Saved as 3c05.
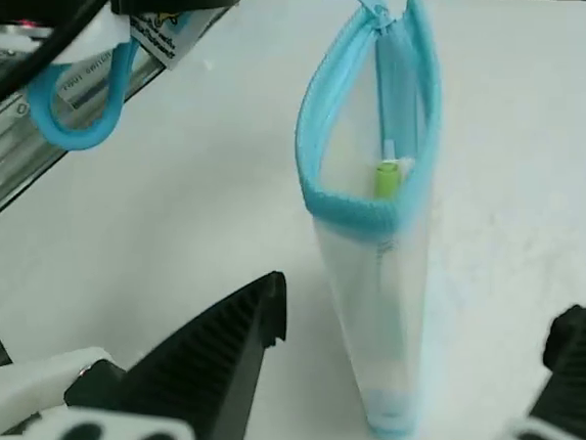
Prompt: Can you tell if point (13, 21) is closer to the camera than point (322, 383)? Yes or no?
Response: yes

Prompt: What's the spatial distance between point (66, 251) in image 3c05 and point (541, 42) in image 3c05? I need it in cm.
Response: 52.4 cm

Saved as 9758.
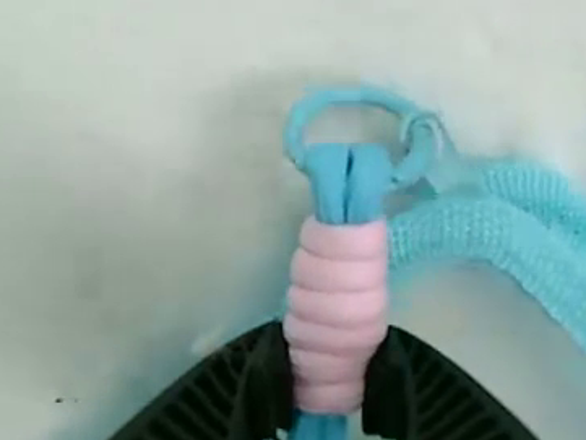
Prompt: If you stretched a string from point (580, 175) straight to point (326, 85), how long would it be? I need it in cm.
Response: 5.3 cm

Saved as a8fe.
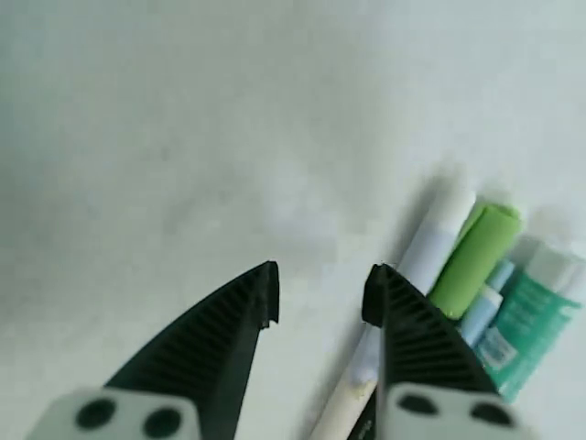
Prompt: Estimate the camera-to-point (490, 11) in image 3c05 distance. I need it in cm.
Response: 48.8 cm

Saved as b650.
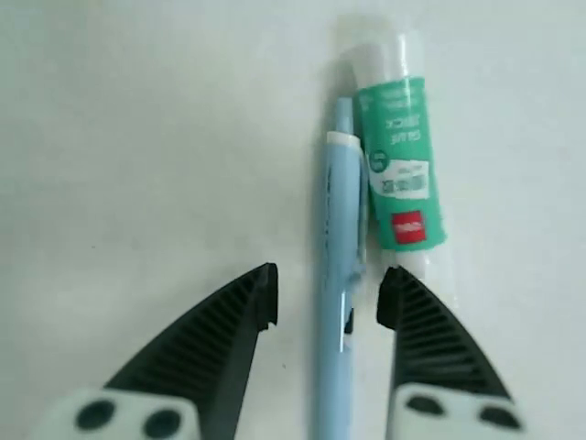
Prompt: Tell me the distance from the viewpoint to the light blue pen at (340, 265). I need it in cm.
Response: 13.6 cm

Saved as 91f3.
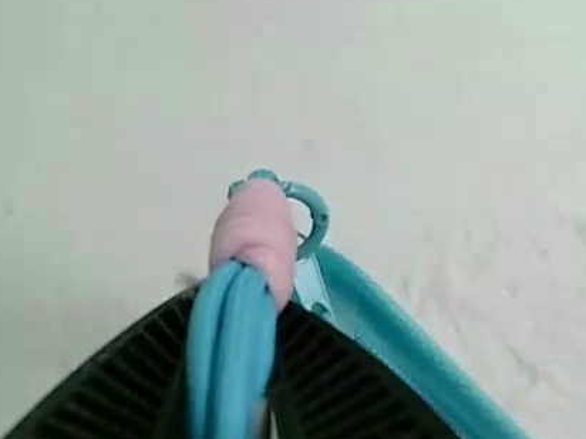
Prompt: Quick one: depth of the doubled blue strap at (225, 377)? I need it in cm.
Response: 10.5 cm

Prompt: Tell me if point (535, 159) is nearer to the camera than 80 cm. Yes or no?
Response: yes

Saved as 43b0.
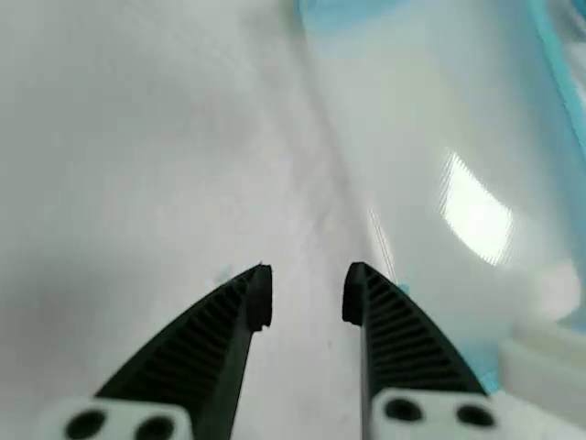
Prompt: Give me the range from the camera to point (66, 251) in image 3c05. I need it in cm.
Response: 50.4 cm

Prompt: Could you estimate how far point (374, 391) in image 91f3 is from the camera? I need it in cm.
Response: 9.8 cm

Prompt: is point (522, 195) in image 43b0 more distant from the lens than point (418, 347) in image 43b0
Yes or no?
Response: yes

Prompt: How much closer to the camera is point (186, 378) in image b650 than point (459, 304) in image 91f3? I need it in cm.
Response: 28.8 cm

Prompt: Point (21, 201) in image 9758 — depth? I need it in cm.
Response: 15.3 cm

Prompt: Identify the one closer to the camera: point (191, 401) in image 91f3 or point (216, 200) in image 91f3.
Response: point (191, 401) in image 91f3

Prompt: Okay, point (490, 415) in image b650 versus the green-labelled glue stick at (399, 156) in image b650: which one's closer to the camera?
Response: point (490, 415) in image b650

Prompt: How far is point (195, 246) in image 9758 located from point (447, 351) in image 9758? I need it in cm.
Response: 5.9 cm

